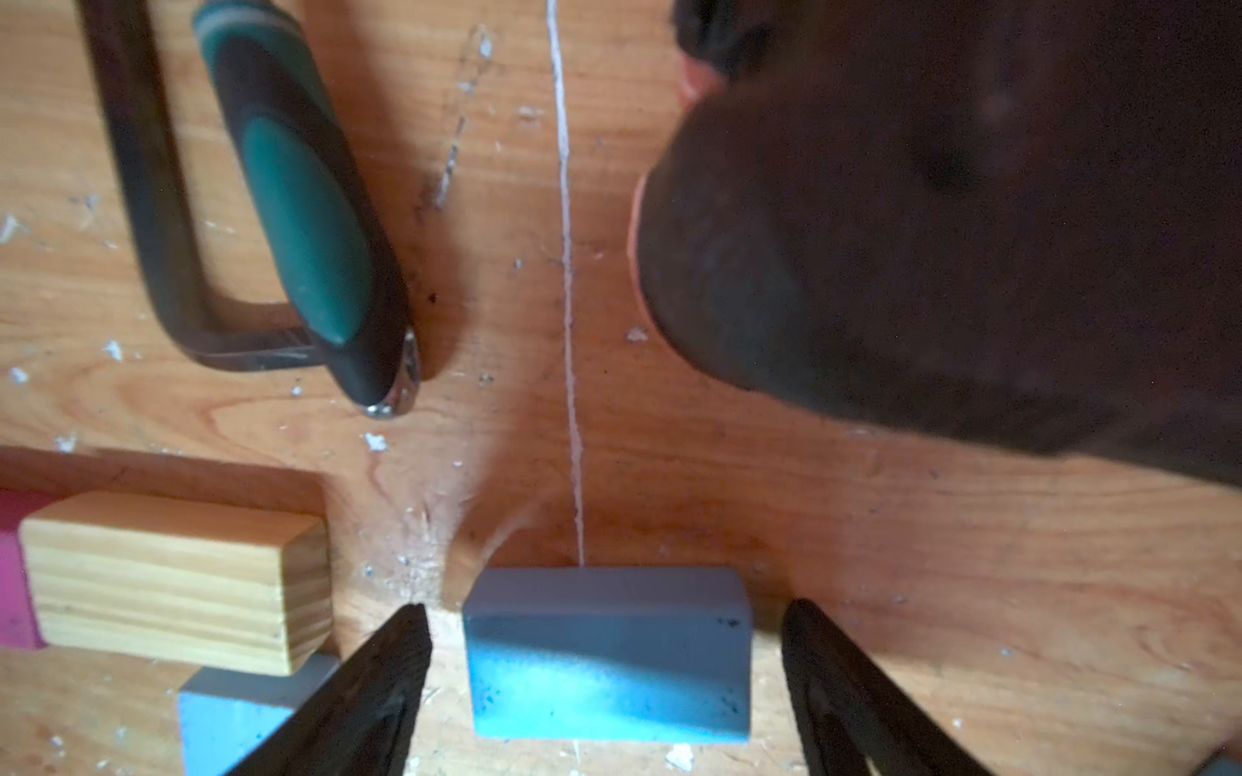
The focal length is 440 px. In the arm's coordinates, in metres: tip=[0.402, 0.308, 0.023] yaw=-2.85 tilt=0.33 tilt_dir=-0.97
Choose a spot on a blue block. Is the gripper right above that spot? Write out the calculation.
Blue block: pixel (603, 654)
Where the gripper would land: (611, 626)
Gap right in the image ≈ 0.000 m
Gap up in the image ≈ 0.002 m
Image right, in the arm's axes = (cos(yaw), sin(yaw)) = (cos(-2.85), sin(-2.85)) = (-0.958, -0.287)
Image up, in the arm's axes = (-sin(yaw), cos(yaw)) = (0.287, -0.958)
Move = gap right · image right + gap up · image up = 0.000 · (-0.958, -0.287) + 0.002 · (0.287, -0.958) = (0.001, -0.002) m
Target = tip + move = (0.402, 0.308) + (0.001, -0.002) = (0.403, 0.306) m
Distance to move = √(0.001² + (-0.002)²) = 0.002 m
Lined up (within 0.02 m)? 0.002 < 0.02, so yes
